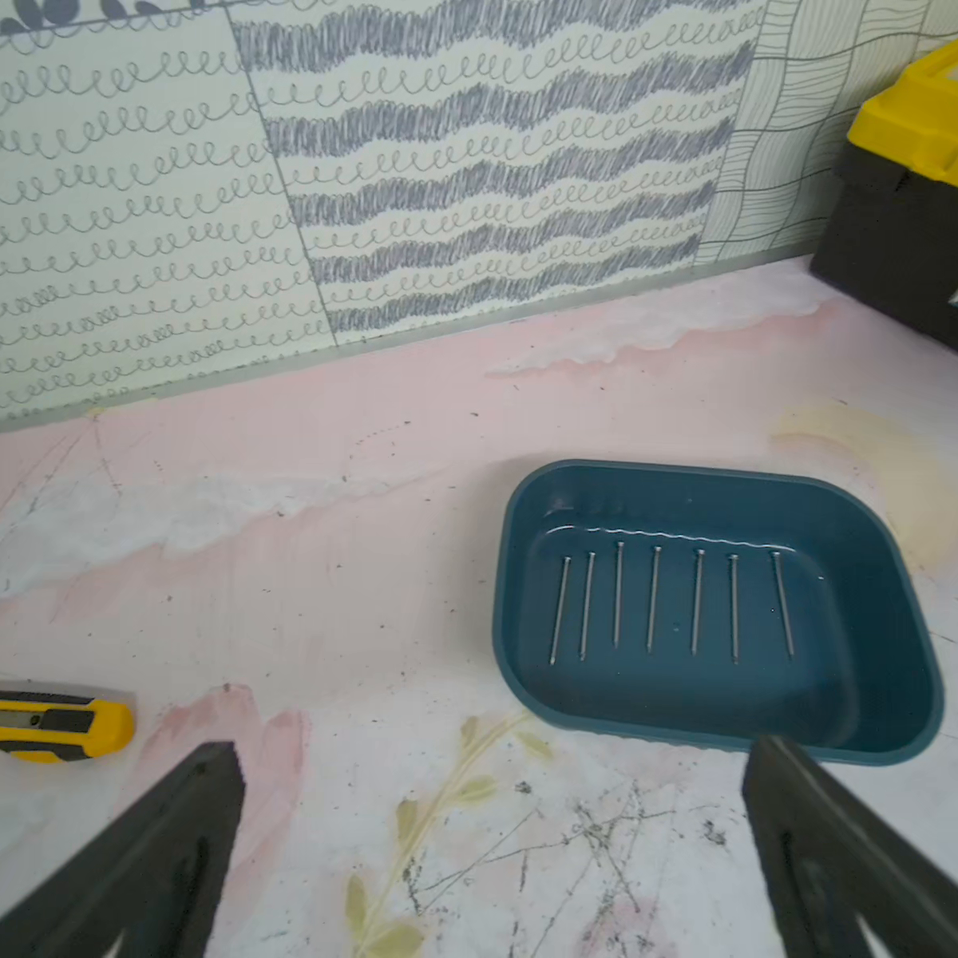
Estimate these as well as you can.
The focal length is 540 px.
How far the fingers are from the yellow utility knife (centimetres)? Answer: 40.3
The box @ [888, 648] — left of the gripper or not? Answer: no
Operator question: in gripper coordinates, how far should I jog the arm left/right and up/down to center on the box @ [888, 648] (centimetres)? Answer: right by 25.3; down by 16.5
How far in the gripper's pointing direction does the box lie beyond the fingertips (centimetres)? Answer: 19.7
